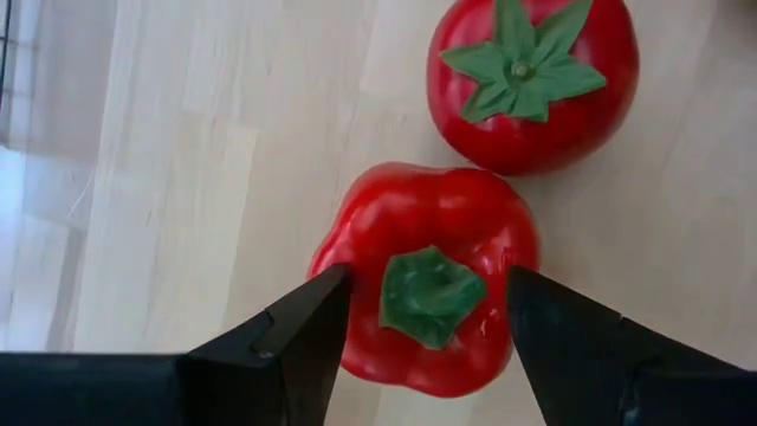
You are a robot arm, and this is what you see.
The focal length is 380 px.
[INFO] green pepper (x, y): Not found
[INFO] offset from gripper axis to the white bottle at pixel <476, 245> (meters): No white bottle in this image
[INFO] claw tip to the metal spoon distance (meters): Not in frame
[INFO] pixel of the red tomato: <534, 77>
[INFO] gripper tip distance to the red pepper (meters): 0.011
